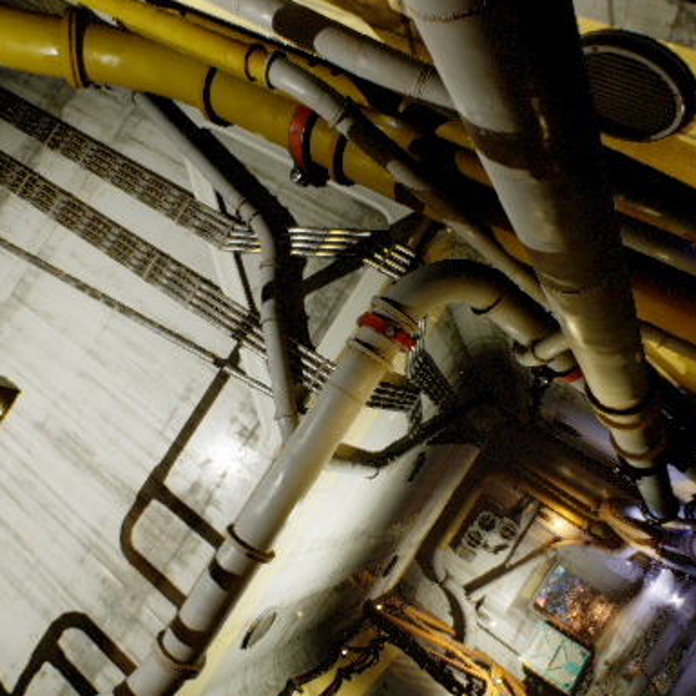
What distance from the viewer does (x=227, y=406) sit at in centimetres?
738

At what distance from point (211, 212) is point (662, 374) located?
6.44m

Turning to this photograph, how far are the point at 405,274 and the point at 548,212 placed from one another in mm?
4261

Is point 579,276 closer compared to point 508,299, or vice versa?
point 579,276

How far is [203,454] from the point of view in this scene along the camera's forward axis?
7.30 metres

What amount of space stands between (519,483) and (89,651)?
59.9ft

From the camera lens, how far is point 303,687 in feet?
38.5

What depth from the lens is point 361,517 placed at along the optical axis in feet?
39.2

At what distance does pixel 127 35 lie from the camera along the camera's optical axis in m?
7.87

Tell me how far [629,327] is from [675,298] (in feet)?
5.47

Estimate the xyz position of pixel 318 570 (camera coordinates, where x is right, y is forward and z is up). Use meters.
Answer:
(-0.58, 11.16, -4.36)

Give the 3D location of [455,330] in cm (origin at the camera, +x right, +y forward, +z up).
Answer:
(196, 1055, 29)

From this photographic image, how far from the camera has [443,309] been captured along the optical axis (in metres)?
9.21

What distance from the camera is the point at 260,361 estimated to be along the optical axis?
7.29m

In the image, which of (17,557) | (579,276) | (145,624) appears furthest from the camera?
(17,557)

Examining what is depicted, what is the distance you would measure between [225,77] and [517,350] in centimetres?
513

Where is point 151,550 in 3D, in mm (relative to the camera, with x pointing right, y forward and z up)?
(-2474, 7187, -2559)

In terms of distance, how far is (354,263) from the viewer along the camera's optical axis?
7353mm

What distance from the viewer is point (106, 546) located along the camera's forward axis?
24.2ft

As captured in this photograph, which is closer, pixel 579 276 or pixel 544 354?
pixel 579 276

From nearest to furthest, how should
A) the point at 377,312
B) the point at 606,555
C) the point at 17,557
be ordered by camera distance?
1. the point at 377,312
2. the point at 17,557
3. the point at 606,555

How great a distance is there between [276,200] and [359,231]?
4.60 feet

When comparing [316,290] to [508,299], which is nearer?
[508,299]
